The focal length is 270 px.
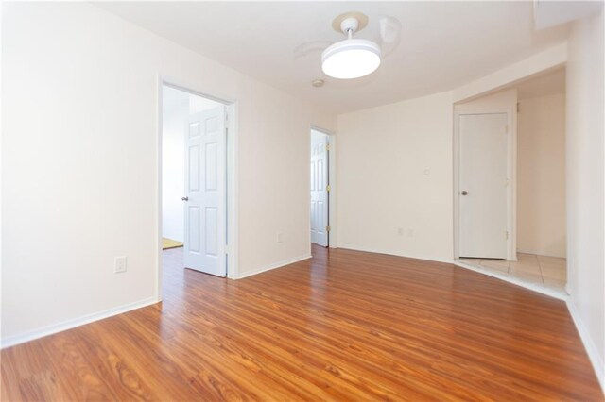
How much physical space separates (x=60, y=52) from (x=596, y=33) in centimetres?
343

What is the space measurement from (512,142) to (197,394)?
4413 millimetres

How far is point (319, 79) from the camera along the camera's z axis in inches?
128

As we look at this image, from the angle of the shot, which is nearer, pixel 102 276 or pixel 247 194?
pixel 102 276

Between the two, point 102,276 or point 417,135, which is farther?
point 417,135

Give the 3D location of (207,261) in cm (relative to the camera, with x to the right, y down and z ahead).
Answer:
(-115, 74, 326)

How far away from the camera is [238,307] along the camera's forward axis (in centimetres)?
229

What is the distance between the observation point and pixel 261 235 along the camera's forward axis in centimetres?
339

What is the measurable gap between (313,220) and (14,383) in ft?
14.5

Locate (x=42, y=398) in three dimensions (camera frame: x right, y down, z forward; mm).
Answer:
(-1216, 924, 1258)

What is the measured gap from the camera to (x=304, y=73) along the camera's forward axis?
122 inches

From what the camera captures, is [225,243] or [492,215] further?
[492,215]

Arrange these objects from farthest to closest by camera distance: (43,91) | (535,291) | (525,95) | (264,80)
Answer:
(525,95) → (264,80) → (535,291) → (43,91)

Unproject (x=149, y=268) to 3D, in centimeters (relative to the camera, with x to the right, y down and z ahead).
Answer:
(-132, 59, 234)

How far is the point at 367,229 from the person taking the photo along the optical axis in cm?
457

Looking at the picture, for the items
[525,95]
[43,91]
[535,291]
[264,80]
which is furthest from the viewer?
[525,95]

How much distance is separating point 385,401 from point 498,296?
75.6 inches

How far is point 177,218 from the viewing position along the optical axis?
17.8ft

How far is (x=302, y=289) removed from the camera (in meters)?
2.73

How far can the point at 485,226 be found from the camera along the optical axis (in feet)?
12.3

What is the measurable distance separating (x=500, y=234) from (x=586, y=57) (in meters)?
2.49

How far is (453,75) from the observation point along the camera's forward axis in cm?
319

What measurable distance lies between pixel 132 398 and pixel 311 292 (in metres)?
1.65
